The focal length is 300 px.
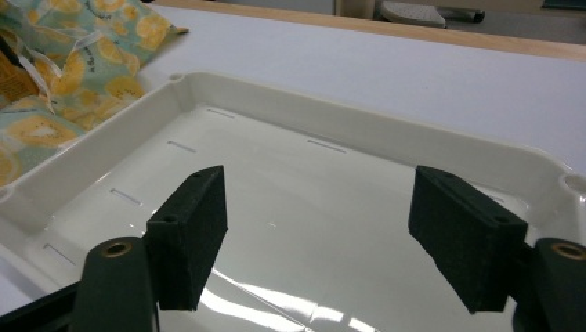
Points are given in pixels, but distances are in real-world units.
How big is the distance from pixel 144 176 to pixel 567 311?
25.7cm

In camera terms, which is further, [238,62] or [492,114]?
[238,62]

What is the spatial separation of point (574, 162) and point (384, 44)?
238mm

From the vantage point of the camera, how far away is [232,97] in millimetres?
288

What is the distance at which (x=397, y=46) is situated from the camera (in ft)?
1.233

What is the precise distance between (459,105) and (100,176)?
325 mm

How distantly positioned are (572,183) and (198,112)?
29.3 centimetres

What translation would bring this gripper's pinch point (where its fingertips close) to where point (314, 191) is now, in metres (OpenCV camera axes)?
(0.007, 0.012, 0.109)

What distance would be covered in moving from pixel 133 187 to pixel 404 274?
206 mm

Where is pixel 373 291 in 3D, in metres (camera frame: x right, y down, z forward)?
(0.046, 0.071, 0.168)

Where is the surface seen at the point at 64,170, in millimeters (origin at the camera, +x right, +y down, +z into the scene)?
(-169, 4, 221)

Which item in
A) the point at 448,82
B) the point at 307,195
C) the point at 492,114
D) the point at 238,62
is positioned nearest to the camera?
the point at 307,195

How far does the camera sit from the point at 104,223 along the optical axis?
0.214 metres

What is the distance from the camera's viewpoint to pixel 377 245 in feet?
0.614

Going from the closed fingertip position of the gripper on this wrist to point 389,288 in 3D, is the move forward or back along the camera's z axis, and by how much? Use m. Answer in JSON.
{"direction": "forward", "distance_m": 0.056}

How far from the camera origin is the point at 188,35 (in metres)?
0.454

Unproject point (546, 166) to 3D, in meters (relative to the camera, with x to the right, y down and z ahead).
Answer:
(0.157, 0.001, 0.184)

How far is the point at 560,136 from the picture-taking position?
0.805 ft

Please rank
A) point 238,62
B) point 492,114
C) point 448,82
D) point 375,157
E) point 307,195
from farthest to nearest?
point 238,62 > point 448,82 > point 492,114 > point 375,157 > point 307,195

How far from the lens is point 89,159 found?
0.235 meters

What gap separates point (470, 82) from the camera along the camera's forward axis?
12.14 inches

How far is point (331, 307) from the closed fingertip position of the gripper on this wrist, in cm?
8.9

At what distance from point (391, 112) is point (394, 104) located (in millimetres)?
14

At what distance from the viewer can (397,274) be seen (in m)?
0.174

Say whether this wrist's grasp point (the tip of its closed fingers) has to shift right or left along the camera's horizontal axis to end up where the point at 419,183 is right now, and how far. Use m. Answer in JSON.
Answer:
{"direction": "right", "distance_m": 0.032}

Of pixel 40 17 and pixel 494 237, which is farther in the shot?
pixel 40 17

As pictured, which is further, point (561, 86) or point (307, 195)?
point (561, 86)
